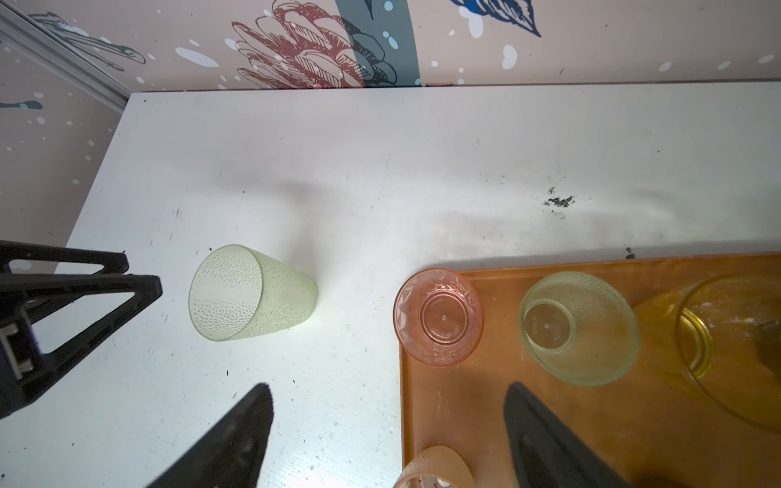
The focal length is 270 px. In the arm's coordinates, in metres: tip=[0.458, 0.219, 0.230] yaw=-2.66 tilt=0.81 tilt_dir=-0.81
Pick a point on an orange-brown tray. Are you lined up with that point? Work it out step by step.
Orange-brown tray: pixel (657, 434)
Where the gripper would land if it went straight down: (434, 359)
Gap right in the image ≈ 0.174 m
Gap up in the image ≈ -0.058 m
Image right, in the arm's axes = (cos(yaw), sin(yaw)) = (cos(-2.66), sin(-2.66)) = (-0.886, -0.463)
Image up, in the arm's axes = (-sin(yaw), cos(yaw)) = (0.463, -0.886)
Move = gap right * image right + gap up * image up = 0.174 * (-0.886, -0.463) + (-0.058) * (0.463, -0.886) = (-0.181, -0.029) m
Target = tip + move = (0.458, 0.219) + (-0.181, -0.029) = (0.277, 0.190) m
Distance to move = sqrt((-0.181)^2 + (-0.029)^2) = 0.183 m
Lined up (within 0.02 m)? 0.183 >= 0.02, so no
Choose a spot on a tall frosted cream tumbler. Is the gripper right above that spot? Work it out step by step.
Tall frosted cream tumbler: pixel (267, 288)
Where the gripper would land if it went straight down: (434, 359)
Gap right in the image ≈ -0.138 m
Gap up in the image ≈ 0.054 m
Image right, in the arm's axes = (cos(yaw), sin(yaw)) = (cos(-2.66), sin(-2.66)) = (-0.886, -0.463)
Image up, in the arm's axes = (-sin(yaw), cos(yaw)) = (0.463, -0.886)
Move = gap right * image right + gap up * image up = -0.138 * (-0.886, -0.463) + 0.054 * (0.463, -0.886) = (0.147, 0.016) m
Target = tip + move = (0.458, 0.219) + (0.147, 0.016) = (0.605, 0.235) m
Distance to move = sqrt(0.147^2 + 0.016^2) = 0.148 m
Lined up (within 0.02 m)? 0.148 >= 0.02, so no
